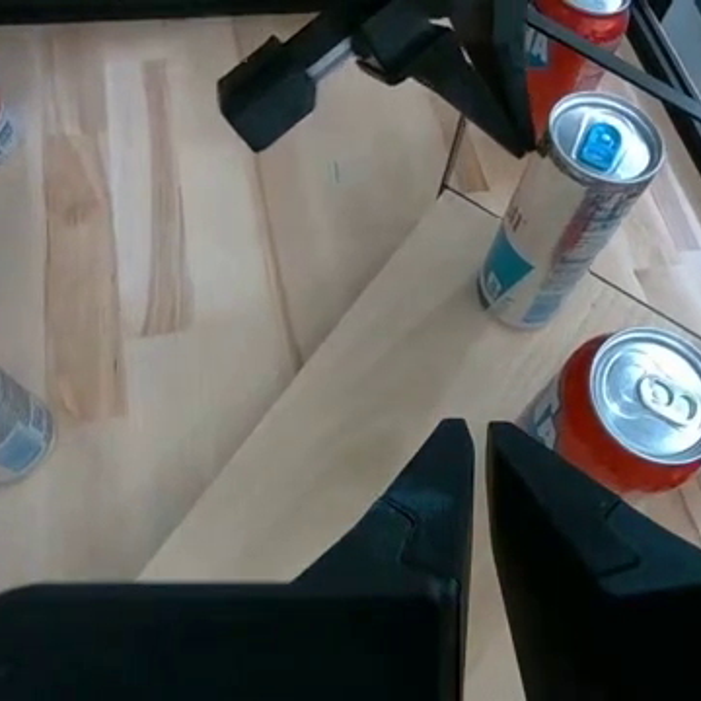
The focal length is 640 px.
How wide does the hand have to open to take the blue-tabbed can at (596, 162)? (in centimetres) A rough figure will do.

About 5 centimetres

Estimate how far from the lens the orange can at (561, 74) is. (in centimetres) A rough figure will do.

About 44 centimetres

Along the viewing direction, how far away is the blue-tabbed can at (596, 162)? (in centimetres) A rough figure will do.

About 27 centimetres

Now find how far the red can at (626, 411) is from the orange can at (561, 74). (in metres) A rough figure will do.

About 0.29 metres

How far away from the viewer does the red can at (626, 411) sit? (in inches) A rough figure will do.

About 9 inches

